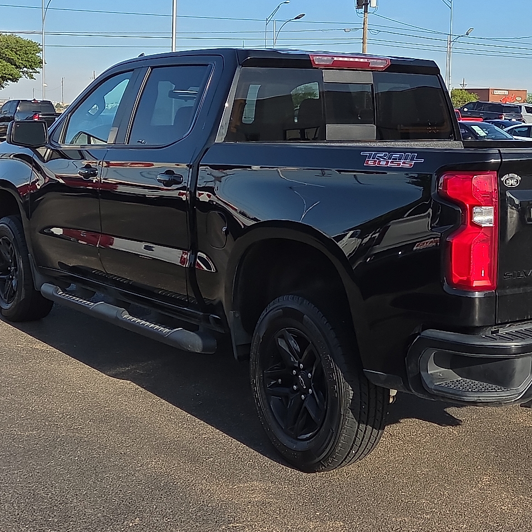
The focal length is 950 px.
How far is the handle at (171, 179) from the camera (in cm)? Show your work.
Edges: (156, 180), (182, 175)
Actual span: about 13.7 cm
Span in the image = sqrt((182 - 156)^2 + (180 - 175)^2) = 26 px
Distance = focal length * actual span / span in the image = 950 * 13.7 / 26 = 500.6 cm
